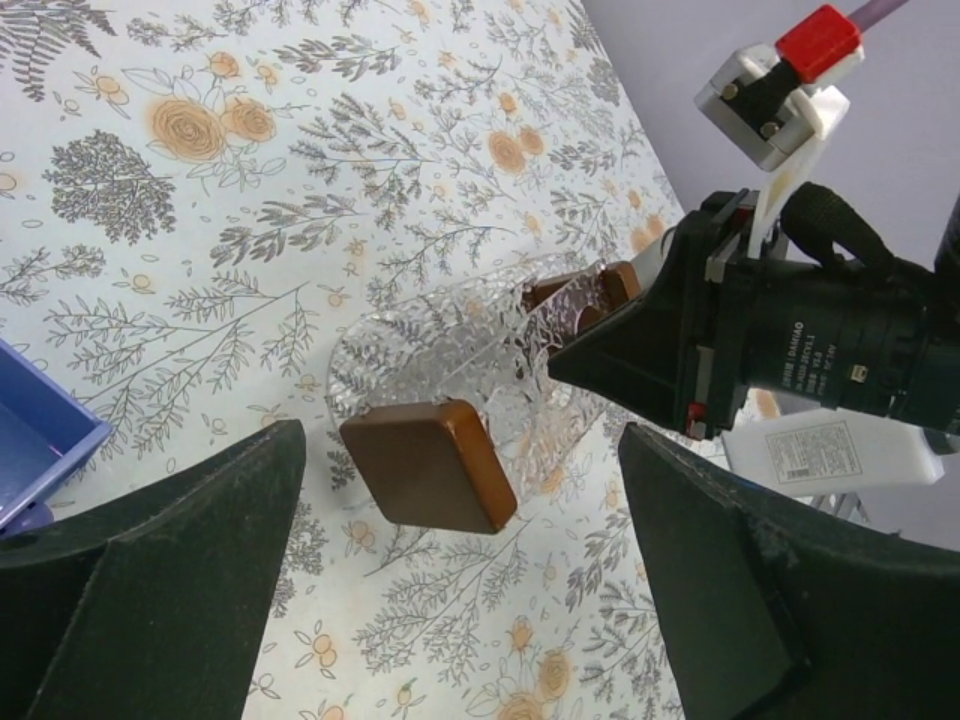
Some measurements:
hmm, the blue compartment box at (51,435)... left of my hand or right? left
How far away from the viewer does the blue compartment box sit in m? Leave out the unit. 0.249
